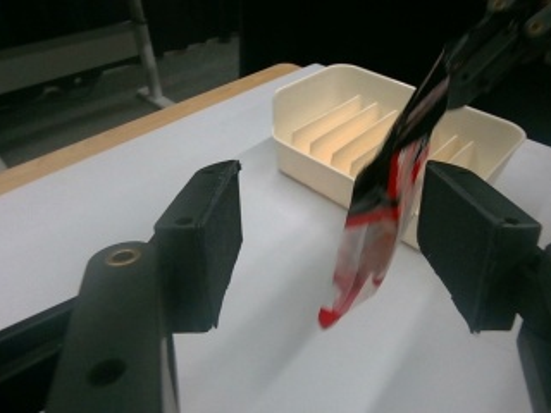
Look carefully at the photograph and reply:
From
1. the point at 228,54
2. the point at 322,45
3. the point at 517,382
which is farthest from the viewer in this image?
the point at 228,54

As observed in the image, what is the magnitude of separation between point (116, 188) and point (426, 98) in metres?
0.36

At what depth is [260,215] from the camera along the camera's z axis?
1.287 ft

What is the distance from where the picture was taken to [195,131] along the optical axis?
519mm

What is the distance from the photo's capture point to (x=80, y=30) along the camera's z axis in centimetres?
179.6

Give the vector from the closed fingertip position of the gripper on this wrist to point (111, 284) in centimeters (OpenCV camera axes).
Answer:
(-4.3, 1.8, -3.9)

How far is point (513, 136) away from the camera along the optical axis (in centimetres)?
34.9

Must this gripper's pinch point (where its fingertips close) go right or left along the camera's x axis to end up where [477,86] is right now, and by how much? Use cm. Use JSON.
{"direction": "right", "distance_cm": 8.4}

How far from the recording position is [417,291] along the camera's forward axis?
31.9 centimetres

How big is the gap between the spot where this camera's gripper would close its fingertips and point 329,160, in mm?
274

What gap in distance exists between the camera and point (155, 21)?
2211 millimetres

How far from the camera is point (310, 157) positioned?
14.99 inches

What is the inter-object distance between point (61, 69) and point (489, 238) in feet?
6.35

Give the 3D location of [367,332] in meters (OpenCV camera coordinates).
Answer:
(0.073, 0.100, 0.291)

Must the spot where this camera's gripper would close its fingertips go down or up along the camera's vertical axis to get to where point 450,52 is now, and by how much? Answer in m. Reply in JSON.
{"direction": "up", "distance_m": 0.070}

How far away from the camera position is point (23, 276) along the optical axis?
13.35 inches

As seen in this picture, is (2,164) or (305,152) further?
(2,164)

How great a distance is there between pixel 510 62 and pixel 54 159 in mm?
515

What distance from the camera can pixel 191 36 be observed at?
2.43 metres

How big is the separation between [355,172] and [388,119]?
0.356 feet

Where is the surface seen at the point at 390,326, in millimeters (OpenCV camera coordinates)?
(93, 97, 294)

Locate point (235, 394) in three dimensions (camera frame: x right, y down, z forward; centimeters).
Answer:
(-2.7, 13.0, 25.9)

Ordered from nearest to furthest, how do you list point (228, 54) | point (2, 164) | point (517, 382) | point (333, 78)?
point (517, 382), point (333, 78), point (2, 164), point (228, 54)

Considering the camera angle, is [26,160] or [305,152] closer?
[305,152]

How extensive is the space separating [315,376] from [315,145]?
8.87 inches

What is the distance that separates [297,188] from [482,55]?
273 millimetres

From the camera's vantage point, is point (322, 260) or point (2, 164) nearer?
point (322, 260)
